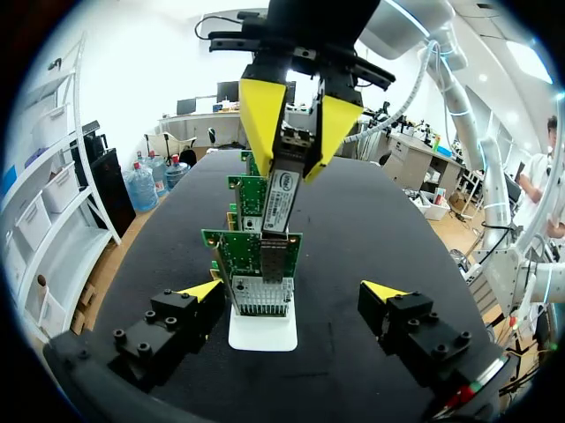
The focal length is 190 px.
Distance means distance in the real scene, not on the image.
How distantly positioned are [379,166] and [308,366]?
73.5 centimetres

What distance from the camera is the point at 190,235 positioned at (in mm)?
302

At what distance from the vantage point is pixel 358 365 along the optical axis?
15.8 cm

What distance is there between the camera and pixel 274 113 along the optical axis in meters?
0.093

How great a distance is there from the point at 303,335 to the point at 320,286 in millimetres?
79

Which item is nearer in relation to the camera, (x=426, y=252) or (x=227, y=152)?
(x=426, y=252)

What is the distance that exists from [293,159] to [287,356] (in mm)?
205

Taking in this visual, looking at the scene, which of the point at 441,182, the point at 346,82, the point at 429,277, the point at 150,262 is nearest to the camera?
the point at 346,82

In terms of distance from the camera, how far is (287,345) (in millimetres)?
177

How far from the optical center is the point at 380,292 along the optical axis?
0.275ft

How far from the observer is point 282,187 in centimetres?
9.9

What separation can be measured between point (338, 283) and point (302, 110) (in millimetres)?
2507

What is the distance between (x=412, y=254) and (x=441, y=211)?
2106 millimetres

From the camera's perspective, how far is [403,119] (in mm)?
1632

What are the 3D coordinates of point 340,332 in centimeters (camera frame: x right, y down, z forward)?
(6.2, 14.9, 19.6)

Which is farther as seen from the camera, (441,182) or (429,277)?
(441,182)

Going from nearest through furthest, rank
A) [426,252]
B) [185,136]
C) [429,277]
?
[429,277], [426,252], [185,136]

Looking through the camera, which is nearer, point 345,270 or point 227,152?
point 345,270

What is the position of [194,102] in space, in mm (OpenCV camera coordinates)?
(-1381, -1617, 2029)

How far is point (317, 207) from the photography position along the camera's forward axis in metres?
0.411

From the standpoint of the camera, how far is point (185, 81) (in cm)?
210.2

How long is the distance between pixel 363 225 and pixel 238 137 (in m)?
2.949

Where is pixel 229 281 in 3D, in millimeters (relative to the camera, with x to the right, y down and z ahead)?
(-50, 53, 136)
